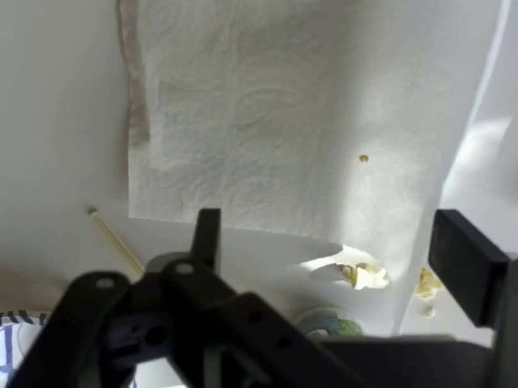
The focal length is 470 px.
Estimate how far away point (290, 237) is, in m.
0.32
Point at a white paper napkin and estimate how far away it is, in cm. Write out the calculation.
Location: (260, 98)
Opposite edges: (130, 108), (472, 108)
Size in the image = 472 - 130 = 342 px
Actual size ~ 19.9 cm
Depth = focal length * actual size / size in the image = 470 * 19.9 / 342 = 27.3 cm
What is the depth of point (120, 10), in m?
0.27
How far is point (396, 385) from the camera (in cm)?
8.4
